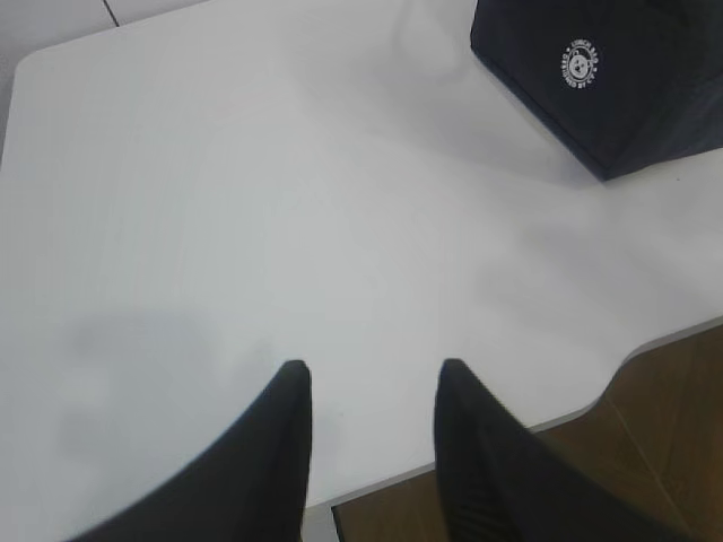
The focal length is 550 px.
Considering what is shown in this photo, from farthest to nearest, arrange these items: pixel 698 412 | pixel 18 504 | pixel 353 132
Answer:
pixel 698 412
pixel 353 132
pixel 18 504

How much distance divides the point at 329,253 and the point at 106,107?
12.65 inches

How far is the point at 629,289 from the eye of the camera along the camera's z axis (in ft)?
1.258

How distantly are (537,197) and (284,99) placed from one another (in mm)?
267

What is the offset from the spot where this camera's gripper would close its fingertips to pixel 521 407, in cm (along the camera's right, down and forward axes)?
(9.7, 6.4, 22.5)

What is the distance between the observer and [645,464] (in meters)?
0.998

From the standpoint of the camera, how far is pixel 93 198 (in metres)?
0.505

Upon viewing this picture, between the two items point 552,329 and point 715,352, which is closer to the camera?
point 552,329

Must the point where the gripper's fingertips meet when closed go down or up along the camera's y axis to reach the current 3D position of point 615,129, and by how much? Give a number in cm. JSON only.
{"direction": "up", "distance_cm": 11.8}

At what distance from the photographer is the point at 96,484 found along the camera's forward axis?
351 millimetres

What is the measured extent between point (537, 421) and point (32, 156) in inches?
20.45

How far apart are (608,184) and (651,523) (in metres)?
0.416

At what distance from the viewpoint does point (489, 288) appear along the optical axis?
0.398 metres

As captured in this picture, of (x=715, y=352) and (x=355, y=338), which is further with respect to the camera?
(x=715, y=352)

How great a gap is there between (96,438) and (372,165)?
295 millimetres

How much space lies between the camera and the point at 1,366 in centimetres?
41.1

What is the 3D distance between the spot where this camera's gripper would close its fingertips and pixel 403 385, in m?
0.250

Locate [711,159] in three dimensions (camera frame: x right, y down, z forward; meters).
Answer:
(0.274, -0.073, 0.440)

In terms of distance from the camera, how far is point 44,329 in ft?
1.398

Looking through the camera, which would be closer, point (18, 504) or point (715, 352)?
point (18, 504)

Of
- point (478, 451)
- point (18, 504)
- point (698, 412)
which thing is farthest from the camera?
point (698, 412)

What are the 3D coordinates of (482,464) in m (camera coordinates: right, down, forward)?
(0.017, 0.030, 0.079)

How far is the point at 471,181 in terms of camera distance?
46.0 cm

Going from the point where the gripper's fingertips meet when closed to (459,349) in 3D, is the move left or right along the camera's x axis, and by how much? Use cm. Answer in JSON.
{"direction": "right", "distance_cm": 6.3}

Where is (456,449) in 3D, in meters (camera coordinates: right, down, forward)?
(0.016, 0.033, 0.093)

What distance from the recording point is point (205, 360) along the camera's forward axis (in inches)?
15.49

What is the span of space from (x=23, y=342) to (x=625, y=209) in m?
0.464
